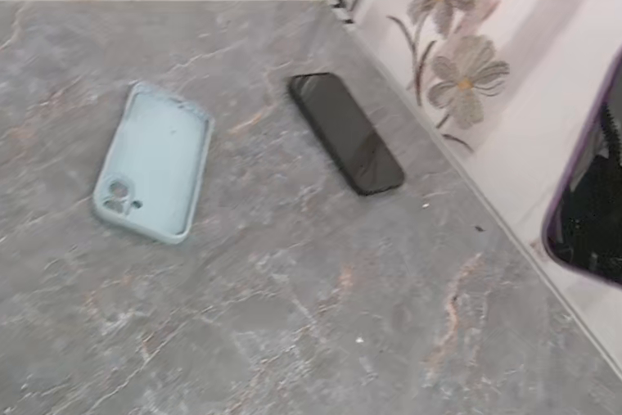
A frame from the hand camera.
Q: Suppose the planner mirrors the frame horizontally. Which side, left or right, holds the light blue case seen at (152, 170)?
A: Right
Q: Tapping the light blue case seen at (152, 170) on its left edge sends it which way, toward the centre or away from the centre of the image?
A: Toward the centre
